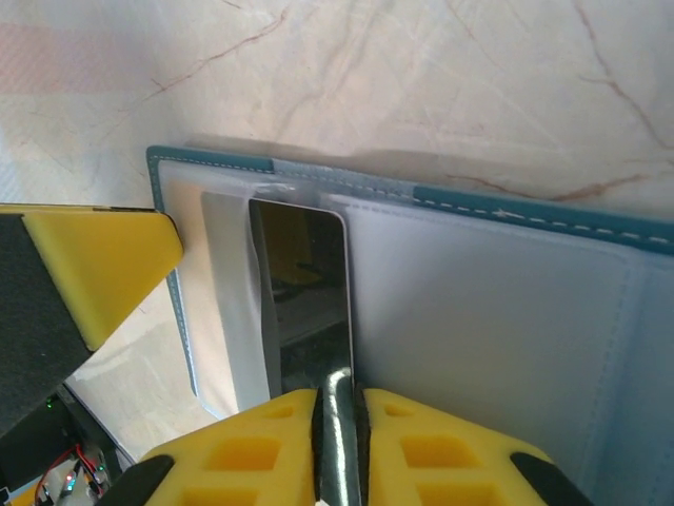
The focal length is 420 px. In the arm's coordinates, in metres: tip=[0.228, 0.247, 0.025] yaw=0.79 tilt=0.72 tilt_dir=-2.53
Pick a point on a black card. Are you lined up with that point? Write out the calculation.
Black card: pixel (305, 285)
Going straight down, the gripper lands at: (370, 384)
Gap right in the picture ≈ -0.018 m
Gap up in the picture ≈ 0.023 m
Picture right, in the arm's axes = (cos(yaw), sin(yaw)) = (cos(0.79), sin(0.79)) = (0.704, 0.710)
Picture up, in the arm's axes = (-sin(yaw), cos(yaw)) = (-0.710, 0.704)
Move = gap right · picture right + gap up · picture up = -0.018 · (0.704, 0.710) + 0.023 · (-0.710, 0.704) = (-0.029, 0.003) m
Goal = tip + move = (0.228, 0.247) + (-0.029, 0.003) = (0.199, 0.250) m
Length of the move = √((-0.029)² + 0.003²) = 0.029 m
Lined up (within 0.02 m)? 0.029 ≥ 0.02, so no
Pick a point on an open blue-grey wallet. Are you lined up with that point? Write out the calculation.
Open blue-grey wallet: pixel (506, 316)
Going straight down, the gripper lands at: (370, 384)
Gap right in the picture ≈ 0.029 m
Gap up in the picture ≈ 0.029 m
Picture right, in the arm's axes = (cos(yaw), sin(yaw)) = (cos(0.79), sin(0.79)) = (0.704, 0.710)
Picture up, in the arm's axes = (-sin(yaw), cos(yaw)) = (-0.710, 0.704)
Move = gap right · picture right + gap up · picture up = 0.029 · (0.704, 0.710) + 0.029 · (-0.710, 0.704) = (0.000, 0.041) m
Goal = tip + move = (0.228, 0.247) + (0.000, 0.041) = (0.228, 0.288) m
Length of the move = √(0.000² + 0.041²) = 0.041 m
Lined up (within 0.02 m)? 0.041 ≥ 0.02, so no
